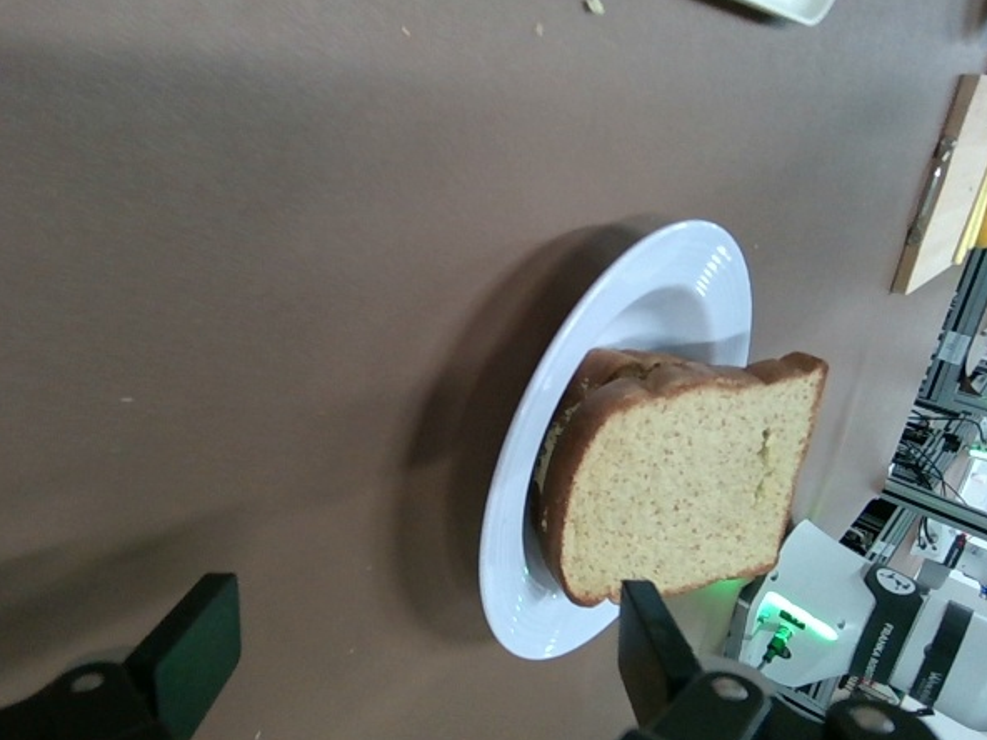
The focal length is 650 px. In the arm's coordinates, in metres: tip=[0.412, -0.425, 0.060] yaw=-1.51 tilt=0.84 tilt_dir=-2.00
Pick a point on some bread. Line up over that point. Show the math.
Bread: at (671, 462)
Going straight down, the gripper lands at: (290, 501)
Error right in the picture: about 0.147 m
Error up in the picture: about -0.031 m (measured parallel to the ground, though from here the point appears above the landing spot)
Picture right, in the arm's axes = (cos(yaw), sin(yaw)) = (cos(-1.51), sin(-1.51)) = (0.061, -0.998)
Picture up, in the arm's axes = (-sin(yaw), cos(yaw)) = (0.998, 0.061)
Move = error right * picture right + error up * picture up = 0.147 * (0.061, -0.998) + (-0.031) * (0.998, 0.061) = (-0.022, -0.149) m
Target = tip + move = (0.412, -0.425) + (-0.022, -0.149) = (0.390, -0.574) m
Length of the move = sqrt((-0.022)^2 + (-0.149)^2) = 0.151 m
Already lined up (within 0.02 m)? 0.151 >= 0.02, so no
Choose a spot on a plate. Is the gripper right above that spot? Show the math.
Plate: at (674, 295)
Going straight down, the gripper lands at: (290, 501)
Error right in the picture: about 0.194 m
Error up in the picture: about 0.025 m
Picture right, in the arm's axes = (cos(yaw), sin(yaw)) = (cos(-1.51), sin(-1.51)) = (0.061, -0.998)
Picture up, in the arm's axes = (-sin(yaw), cos(yaw)) = (0.998, 0.061)
Move = error right * picture right + error up * picture up = 0.194 * (0.061, -0.998) + 0.025 * (0.998, 0.061) = (0.037, -0.192) m
Target = tip + move = (0.412, -0.425) + (0.037, -0.192) = (0.449, -0.617) m
Length of the move = sqrt(0.037^2 + (-0.192)^2) = 0.196 m
Lined up (within 0.02 m)? 0.196 >= 0.02, so no
